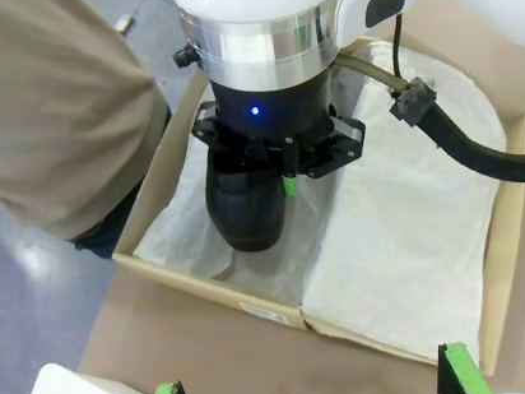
<question>Tell me how wide the shoe at pixel (245, 195) is.</question>
<answer>about 0.066 m</answer>
<question>The shoe at pixel (245, 195) and the white tissue sheet at pixel (395, 278): which one is nearer to the camera?</question>
<answer>the shoe</answer>
